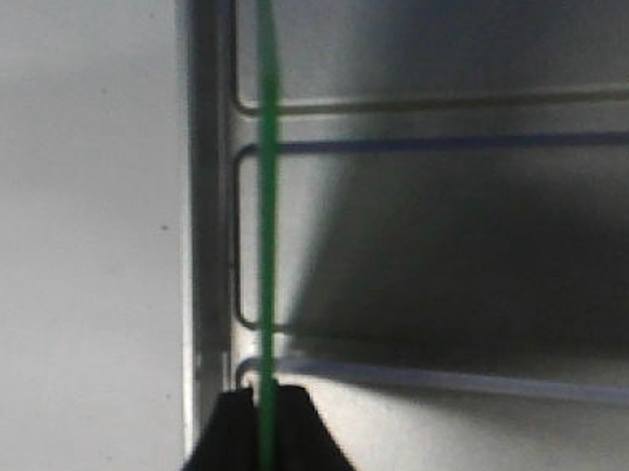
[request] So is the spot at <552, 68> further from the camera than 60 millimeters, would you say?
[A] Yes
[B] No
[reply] [A]
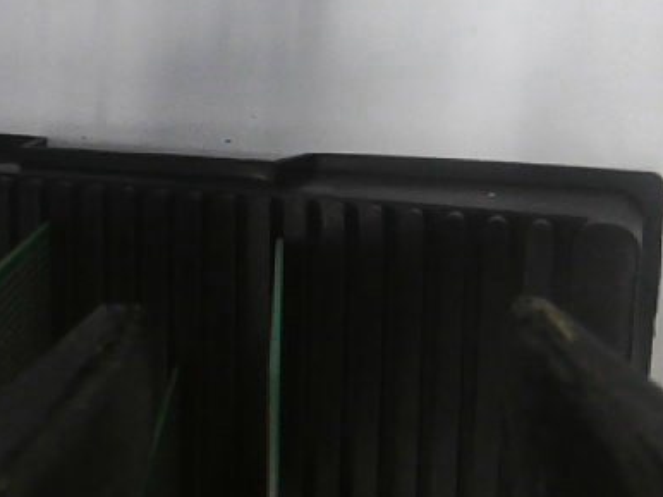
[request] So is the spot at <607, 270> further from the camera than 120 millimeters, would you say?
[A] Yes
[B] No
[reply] [A]
